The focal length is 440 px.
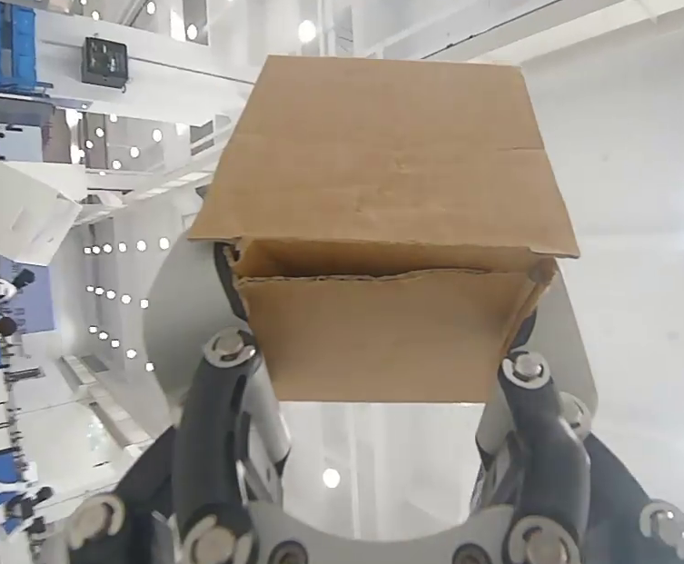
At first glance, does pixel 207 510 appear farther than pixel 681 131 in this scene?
No

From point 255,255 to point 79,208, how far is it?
140.4cm

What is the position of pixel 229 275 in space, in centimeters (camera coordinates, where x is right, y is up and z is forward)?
(-2.6, 0.2, 10.4)

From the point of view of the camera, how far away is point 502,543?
60 mm

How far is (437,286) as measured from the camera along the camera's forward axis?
0.103 m

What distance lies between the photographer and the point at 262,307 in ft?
0.365

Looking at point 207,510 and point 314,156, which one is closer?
point 207,510

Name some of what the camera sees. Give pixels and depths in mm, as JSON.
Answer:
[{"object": "carton", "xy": [386, 183], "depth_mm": 102}]

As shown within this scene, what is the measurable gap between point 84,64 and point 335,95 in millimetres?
7431

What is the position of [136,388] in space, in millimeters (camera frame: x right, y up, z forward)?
(-3408, -1764, 7515)

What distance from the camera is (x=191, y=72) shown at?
6630 millimetres

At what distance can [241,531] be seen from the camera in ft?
0.208

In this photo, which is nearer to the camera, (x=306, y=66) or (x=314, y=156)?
(x=314, y=156)

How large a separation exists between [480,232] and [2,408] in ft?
24.429

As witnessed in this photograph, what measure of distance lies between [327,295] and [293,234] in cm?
1.9

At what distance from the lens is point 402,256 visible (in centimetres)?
9.8

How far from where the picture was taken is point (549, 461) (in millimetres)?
72

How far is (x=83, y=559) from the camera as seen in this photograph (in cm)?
7.1
